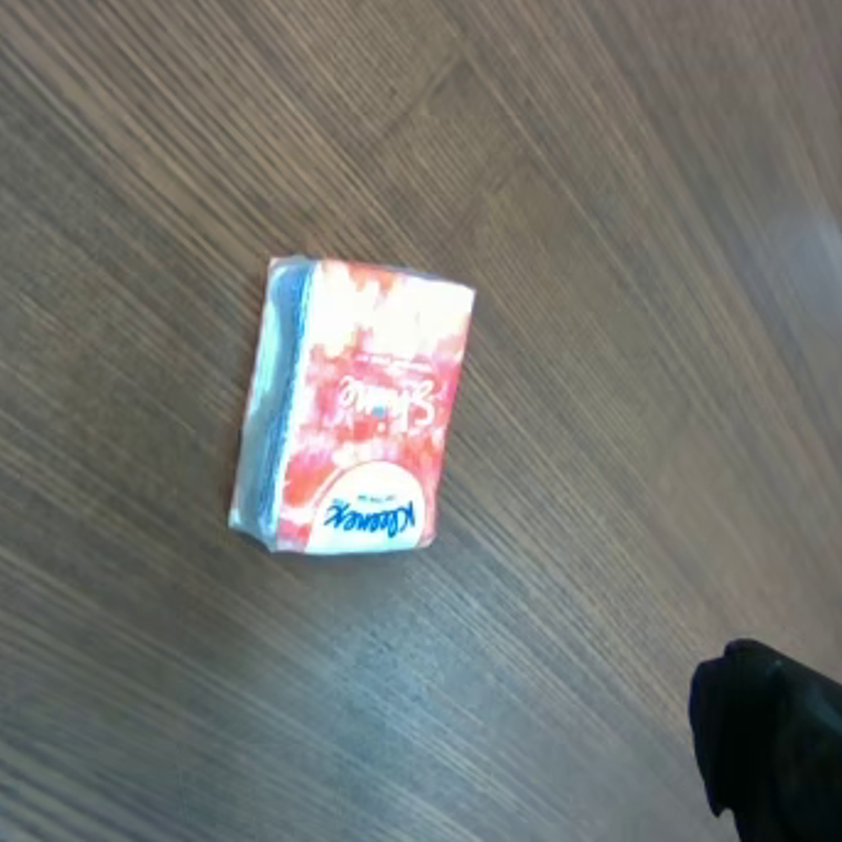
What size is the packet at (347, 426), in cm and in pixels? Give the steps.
Physical span ≈ 7.4 cm
Edges: (326, 554), (374, 266)
Apparent span = sqrt((374 - 326)^2 + (554 - 266)^2) = 292 px
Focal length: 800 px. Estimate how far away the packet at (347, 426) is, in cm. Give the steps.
Depth = focal length * physical span / apparent span = 800 * 7.4 / 292 = 20.3 cm
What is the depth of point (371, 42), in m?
0.22
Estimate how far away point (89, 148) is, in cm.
18.4
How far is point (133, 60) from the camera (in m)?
0.19
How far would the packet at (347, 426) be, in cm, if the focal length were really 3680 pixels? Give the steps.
Depth = focal length * physical span / apparent span = 3680 * 7.4 / 292 = 93.3 cm
